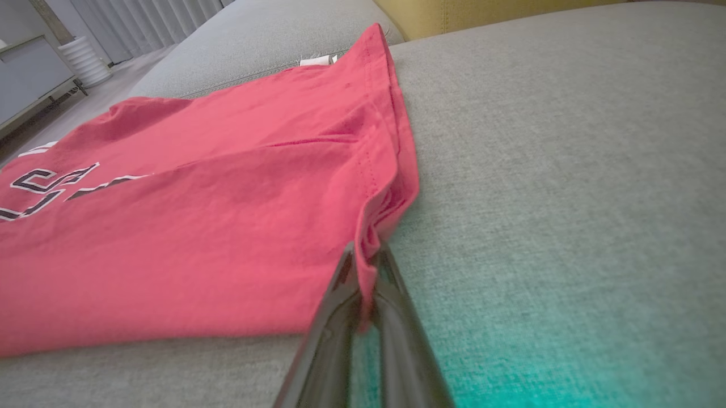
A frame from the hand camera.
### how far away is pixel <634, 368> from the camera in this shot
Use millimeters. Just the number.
69

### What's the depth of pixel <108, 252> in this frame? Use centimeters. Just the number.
11.7

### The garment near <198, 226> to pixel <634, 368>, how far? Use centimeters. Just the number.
15.2

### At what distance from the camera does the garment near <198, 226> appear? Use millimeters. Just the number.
117

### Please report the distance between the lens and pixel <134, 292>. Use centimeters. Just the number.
10.3

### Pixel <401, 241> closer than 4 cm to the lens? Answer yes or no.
No.

